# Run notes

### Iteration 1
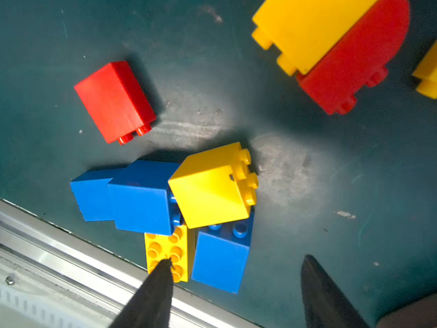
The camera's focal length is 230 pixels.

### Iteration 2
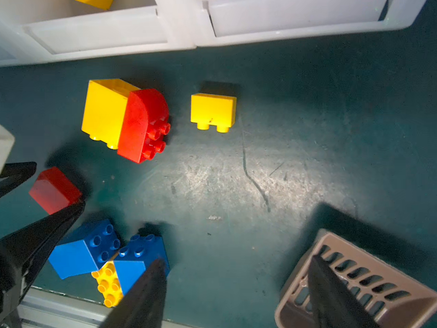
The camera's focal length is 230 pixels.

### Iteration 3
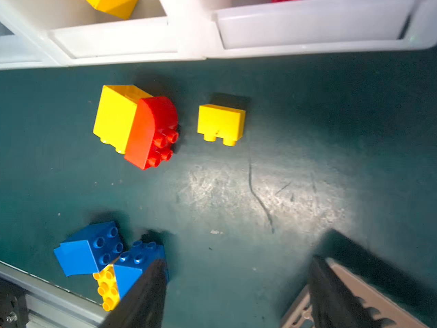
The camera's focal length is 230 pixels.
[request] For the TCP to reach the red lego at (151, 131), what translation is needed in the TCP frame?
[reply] left 5.5 centimeters, up 1.9 centimeters, forward 9.0 centimeters
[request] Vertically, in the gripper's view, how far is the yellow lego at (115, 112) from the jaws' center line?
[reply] up 2.8 centimeters
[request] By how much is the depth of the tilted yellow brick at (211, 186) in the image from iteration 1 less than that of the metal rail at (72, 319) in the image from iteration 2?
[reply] 15.7 centimeters
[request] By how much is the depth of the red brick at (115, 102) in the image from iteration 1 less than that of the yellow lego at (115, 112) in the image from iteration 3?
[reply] 3.4 centimeters
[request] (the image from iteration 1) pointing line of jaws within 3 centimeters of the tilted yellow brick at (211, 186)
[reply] yep
